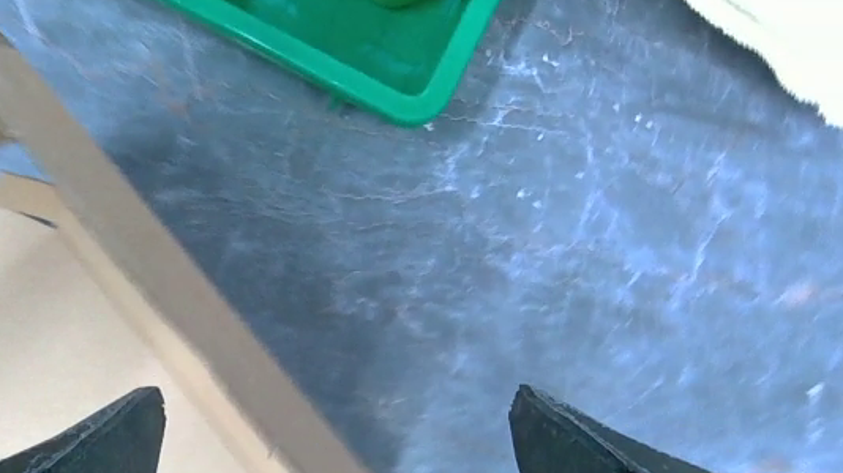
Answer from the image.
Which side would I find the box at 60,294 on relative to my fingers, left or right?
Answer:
left
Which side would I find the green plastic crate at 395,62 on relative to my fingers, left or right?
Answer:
right
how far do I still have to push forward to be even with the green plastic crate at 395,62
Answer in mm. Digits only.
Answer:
235
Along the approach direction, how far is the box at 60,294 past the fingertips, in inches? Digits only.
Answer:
5.3
